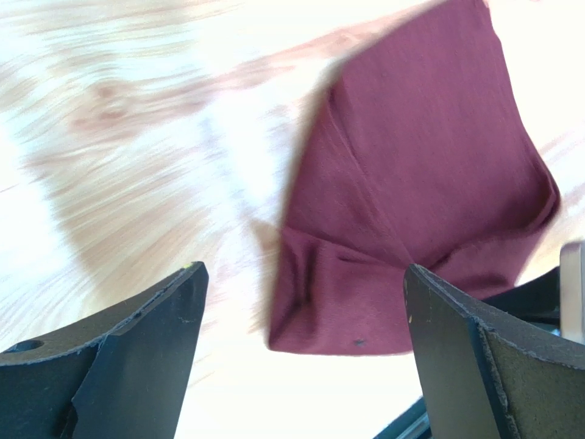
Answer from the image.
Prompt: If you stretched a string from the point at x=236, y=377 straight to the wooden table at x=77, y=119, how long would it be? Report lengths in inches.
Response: Roughly 6.5 inches in a straight line.

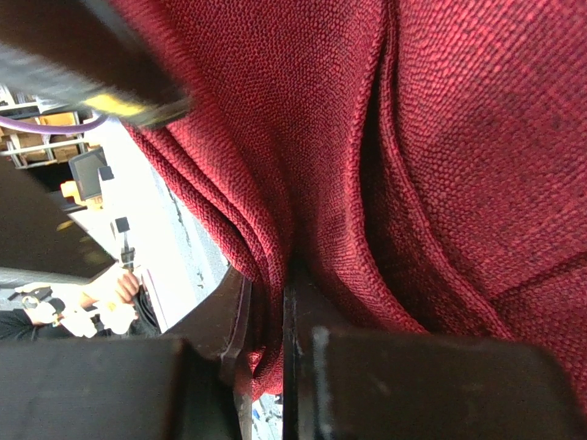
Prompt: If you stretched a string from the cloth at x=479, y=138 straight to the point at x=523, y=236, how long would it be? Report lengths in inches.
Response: Roughly 0.8 inches in a straight line.

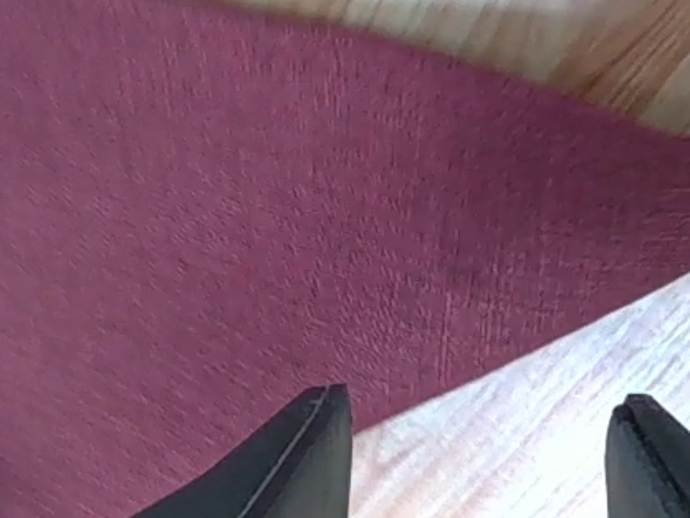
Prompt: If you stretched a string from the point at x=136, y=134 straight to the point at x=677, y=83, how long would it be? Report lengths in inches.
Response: Roughly 4.0 inches in a straight line.

